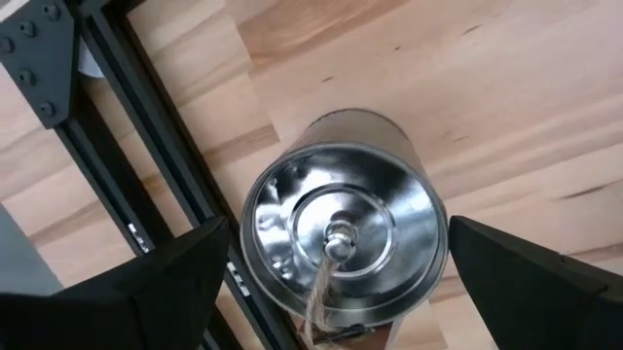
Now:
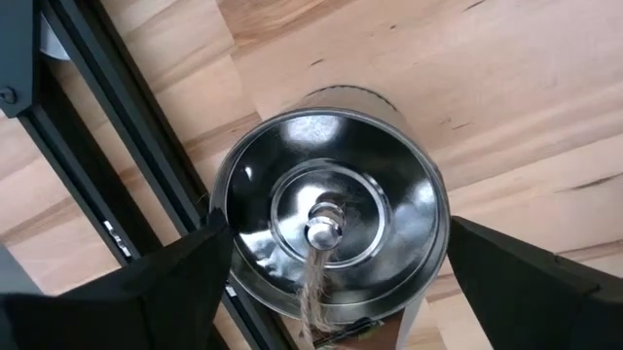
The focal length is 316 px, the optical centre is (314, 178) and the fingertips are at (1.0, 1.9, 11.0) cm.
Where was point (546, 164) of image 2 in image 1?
[541, 174]
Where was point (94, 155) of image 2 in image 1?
[120, 161]
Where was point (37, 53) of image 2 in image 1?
[75, 73]
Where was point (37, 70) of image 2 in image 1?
[74, 88]
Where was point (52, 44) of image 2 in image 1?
[88, 63]
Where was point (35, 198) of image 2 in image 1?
[65, 201]
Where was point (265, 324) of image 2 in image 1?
[275, 320]
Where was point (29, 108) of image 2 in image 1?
[65, 121]
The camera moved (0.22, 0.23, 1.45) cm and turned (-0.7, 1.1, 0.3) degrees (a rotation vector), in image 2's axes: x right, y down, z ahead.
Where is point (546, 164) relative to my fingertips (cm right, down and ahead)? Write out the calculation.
In image 1: (541, 174)
Lens distortion: small
Without the rotation = (541, 174) rotated by (0.7, -1.1, -0.3) degrees = (532, 169)
Parallax in x = 532 − 546 = -14 px
Pixels from centre = 532 − 314 = 218 px
Depth = (focal length × move right − pixels from centre × move ahead) ÷ parallax = (316 × 0.22 − 218 × 1.45) ÷ (-14) = (69.52 − 316.1) ÷ (-14) = -246.58 ÷ (-14) = 17.6 cm
Right of the camera ≈ 13.1 cm
Down from the camera ≈ -0.7 cm
From the fingertips = (right, down, depth) − fingertips = (13.1, -0.7, 17.6) − (1.0, 1.9, 11.0) = (12.1, -2.6, 6.6) cm
Would the fingertips close on that exact spot? no
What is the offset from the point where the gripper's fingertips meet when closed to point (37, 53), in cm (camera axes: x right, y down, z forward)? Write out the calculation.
In image 1: (75, 73)
Lens distortion: small
Without the rotation = (75, 73) rotated by (0.7, -1.1, -0.3) degrees = (64, 68)
Parallax in x = 64 − 37 = 27 px
Pixels from centre = 64 − 314 = -250 px
Depth = (focal length × move right − pixels from centre × move ahead) ÷ parallax = (316 × 0.22 − (-250) × 1.45) ÷ 27 = (69.52 − (-362.5)) ÷ 27 = 432.02 ÷ 27 = 16.0 cm
Right of the camera ≈ -14.2 cm
Down from the camera ≈ -6.4 cm
From the fingertips = (right, down, depth) − fingertips = (-14.2, -6.4, 16.0) − (1.0, 1.9, 11.0) = (-15.2, -8.3, 5.0) cm
Would the fingertips close on that exact spot? no
